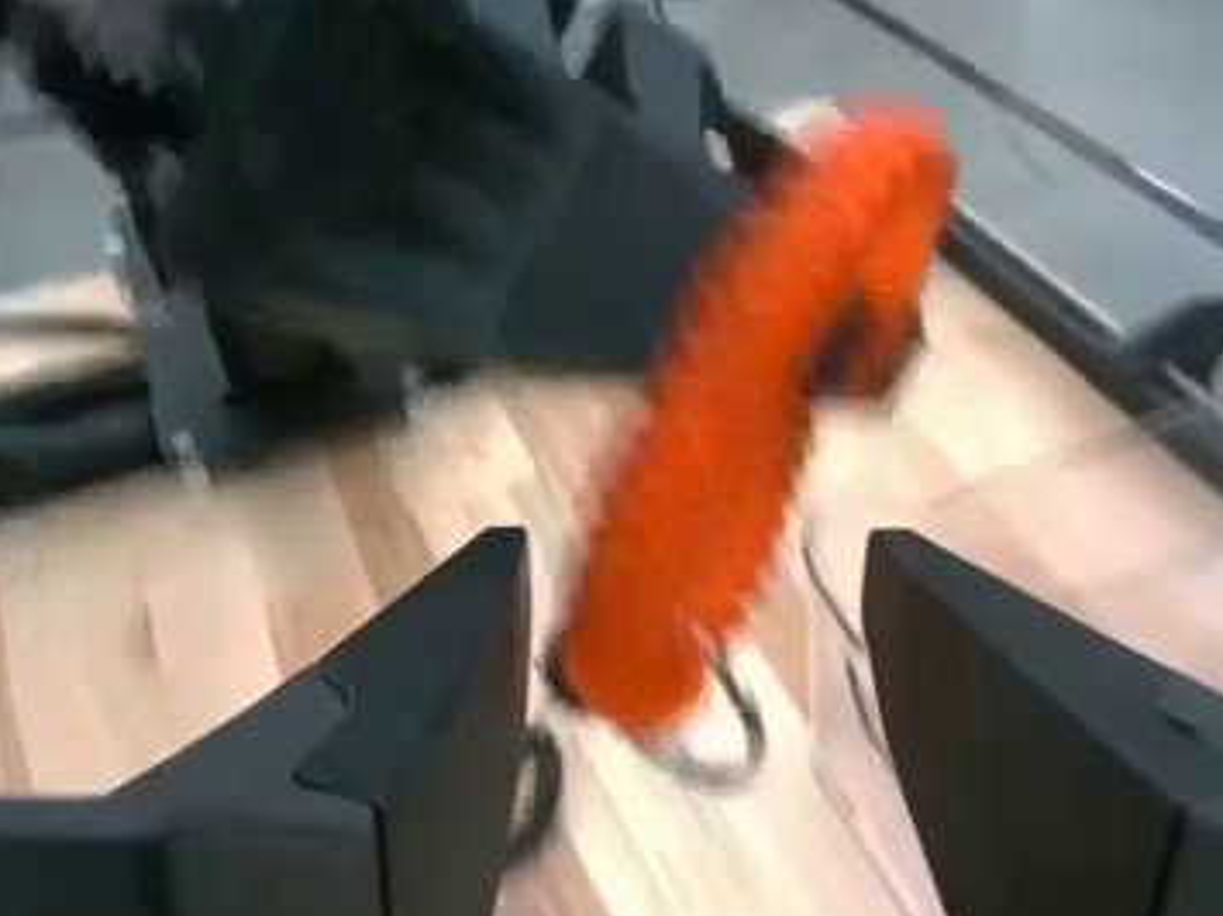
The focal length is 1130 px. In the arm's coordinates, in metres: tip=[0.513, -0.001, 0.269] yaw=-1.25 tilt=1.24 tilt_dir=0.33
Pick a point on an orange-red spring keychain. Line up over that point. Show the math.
Orange-red spring keychain: at (807, 284)
Going straight down, the gripper lands at: (703, 565)
Offset right in the picture ≈ 0.007 m
Offset up in the picture ≈ 0.000 m
Picture right, in the arm's axes = (cos(yaw), sin(yaw)) = (cos(-1.25), sin(-1.25)) = (0.315, -0.949)
Picture up, in the arm's axes = (-sin(yaw), cos(yaw)) = (0.949, 0.315)
Move = offset right * picture right + offset up * picture up = 0.007 * (0.315, -0.949) + 0.000 * (0.949, 0.315) = (0.002, -0.007) m
Goal = tip + move = (0.513, -0.001) + (0.002, -0.007) = (0.515, -0.008) m
Length of the move = sqrt(0.002^2 + (-0.007)^2) = 0.007 m
Lined up already (within 0.02 m)? 0.007 < 0.02, so yes
